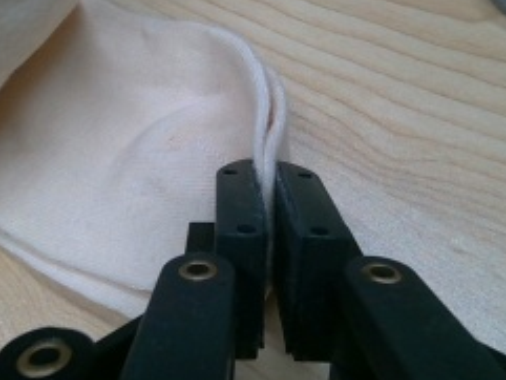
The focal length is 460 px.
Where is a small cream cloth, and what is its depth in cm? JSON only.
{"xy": [143, 99], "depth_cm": 12.9}
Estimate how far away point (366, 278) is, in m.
0.064
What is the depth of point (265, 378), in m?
0.097
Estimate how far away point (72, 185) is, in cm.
11.4
